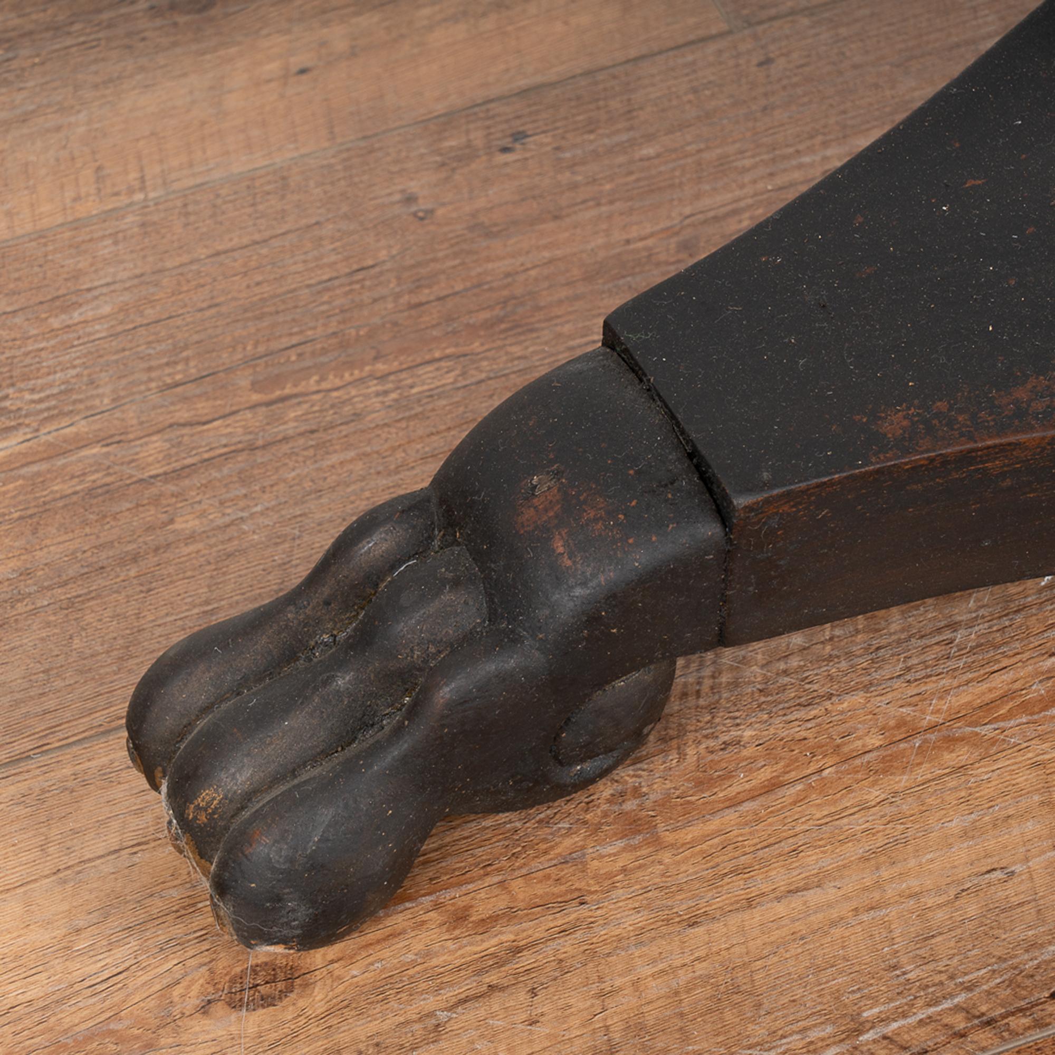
Width of the carved claw foot at pixel (x=435, y=661) please. Use meters.
about 0.071m
Depth to the carved claw foot at pixel (x=435, y=661), please. Use meters.
about 0.427m
